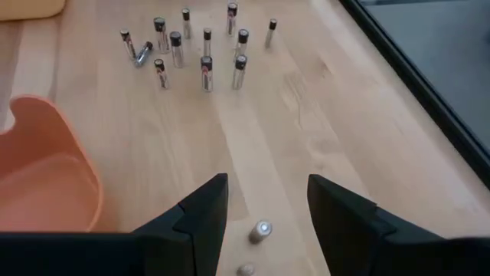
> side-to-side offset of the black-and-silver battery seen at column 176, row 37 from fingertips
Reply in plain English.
Relative to the jaws, the side-to-side position of the black-and-silver battery seen at column 176, row 37 is 3.9 in left.
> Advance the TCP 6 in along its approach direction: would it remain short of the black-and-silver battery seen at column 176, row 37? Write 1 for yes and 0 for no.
1
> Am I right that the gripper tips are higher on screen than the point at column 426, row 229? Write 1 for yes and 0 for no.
1.
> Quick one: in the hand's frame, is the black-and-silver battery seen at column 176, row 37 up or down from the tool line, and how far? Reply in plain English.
In the wrist camera image, the vertical offset of the black-and-silver battery seen at column 176, row 37 from the gripper's pointing line is 2.6 in up.
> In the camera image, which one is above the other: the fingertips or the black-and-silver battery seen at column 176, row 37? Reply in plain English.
In the camera image, the black-and-silver battery seen at column 176, row 37 is above the fingertips.
